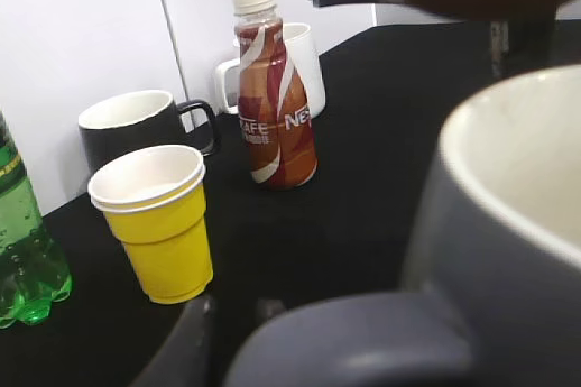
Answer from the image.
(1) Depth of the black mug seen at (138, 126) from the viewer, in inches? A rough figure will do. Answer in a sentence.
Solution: The black mug seen at (138, 126) is at a depth of 17 inches.
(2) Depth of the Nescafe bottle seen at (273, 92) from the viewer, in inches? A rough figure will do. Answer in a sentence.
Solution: The Nescafe bottle seen at (273, 92) is at a depth of 16 inches.
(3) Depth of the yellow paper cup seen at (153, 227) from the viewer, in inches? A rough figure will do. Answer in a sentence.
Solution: The yellow paper cup seen at (153, 227) is at a depth of 12 inches.
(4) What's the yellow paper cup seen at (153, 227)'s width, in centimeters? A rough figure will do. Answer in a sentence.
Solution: The yellow paper cup seen at (153, 227) is roughly 6 centimeters across.
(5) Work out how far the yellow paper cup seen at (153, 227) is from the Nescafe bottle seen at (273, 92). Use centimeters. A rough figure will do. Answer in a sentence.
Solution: Measured in 3D, the distance from the yellow paper cup seen at (153, 227) to the Nescafe bottle seen at (273, 92) is 16 centimeters.
